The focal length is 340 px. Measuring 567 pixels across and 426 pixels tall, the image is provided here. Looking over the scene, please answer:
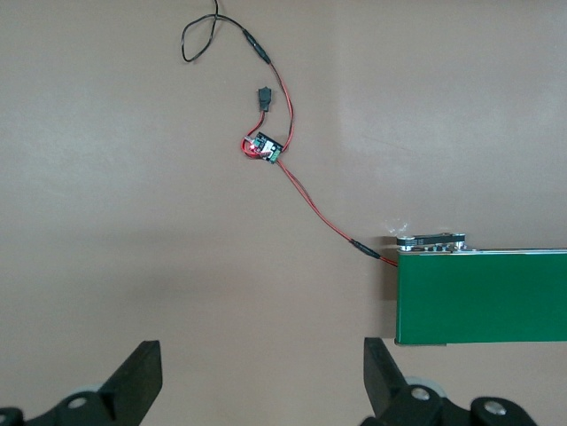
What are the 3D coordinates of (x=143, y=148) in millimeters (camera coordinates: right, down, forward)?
(-245, -117, 589)

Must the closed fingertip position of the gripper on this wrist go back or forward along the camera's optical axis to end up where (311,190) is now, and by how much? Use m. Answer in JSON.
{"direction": "forward", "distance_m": 0.435}

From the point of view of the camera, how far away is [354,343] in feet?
2.074

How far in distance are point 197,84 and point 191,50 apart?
2.23 inches

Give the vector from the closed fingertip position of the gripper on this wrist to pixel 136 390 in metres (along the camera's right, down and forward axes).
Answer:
(-0.045, 0.001, -0.039)

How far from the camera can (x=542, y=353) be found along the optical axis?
2.086 ft

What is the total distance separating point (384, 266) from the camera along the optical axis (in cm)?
61.6

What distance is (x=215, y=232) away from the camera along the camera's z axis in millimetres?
607

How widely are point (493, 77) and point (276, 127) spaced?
1.236ft

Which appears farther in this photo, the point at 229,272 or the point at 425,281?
the point at 229,272

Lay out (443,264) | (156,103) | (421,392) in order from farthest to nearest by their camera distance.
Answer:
1. (156,103)
2. (443,264)
3. (421,392)

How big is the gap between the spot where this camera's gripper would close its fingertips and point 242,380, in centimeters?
53.8

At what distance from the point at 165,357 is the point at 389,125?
0.579 m

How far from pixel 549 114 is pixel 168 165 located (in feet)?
2.172

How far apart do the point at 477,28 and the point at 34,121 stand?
767mm

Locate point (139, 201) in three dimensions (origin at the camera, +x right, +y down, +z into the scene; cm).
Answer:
(-25.7, -2.8, 59.9)

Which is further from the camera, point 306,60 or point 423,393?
point 306,60

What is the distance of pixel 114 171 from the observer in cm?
59.3

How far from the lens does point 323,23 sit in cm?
56.7

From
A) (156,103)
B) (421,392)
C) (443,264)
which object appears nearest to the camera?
(421,392)

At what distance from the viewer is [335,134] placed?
0.589m

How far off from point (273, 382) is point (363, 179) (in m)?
0.409

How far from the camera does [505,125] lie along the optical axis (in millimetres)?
587

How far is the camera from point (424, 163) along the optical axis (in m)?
0.595

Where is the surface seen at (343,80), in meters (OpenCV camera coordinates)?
(0.096, -0.230, 0.578)

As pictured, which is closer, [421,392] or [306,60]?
[421,392]

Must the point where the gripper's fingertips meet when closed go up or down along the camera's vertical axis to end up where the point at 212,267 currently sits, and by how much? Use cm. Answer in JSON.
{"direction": "down", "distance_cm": 2.8}
